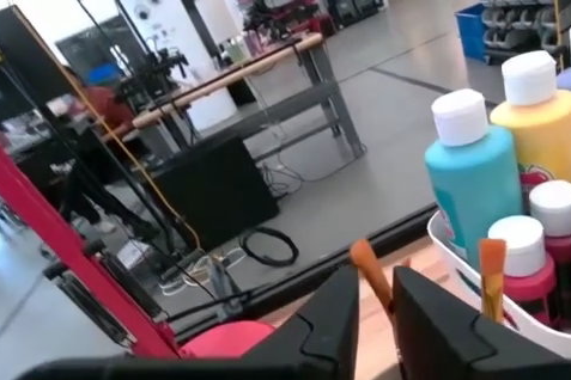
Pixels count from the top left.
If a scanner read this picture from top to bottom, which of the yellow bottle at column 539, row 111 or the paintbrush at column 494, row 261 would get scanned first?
The yellow bottle.
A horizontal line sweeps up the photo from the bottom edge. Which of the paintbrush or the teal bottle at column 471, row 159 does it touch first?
The paintbrush.
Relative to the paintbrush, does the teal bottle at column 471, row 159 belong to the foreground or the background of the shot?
The background.
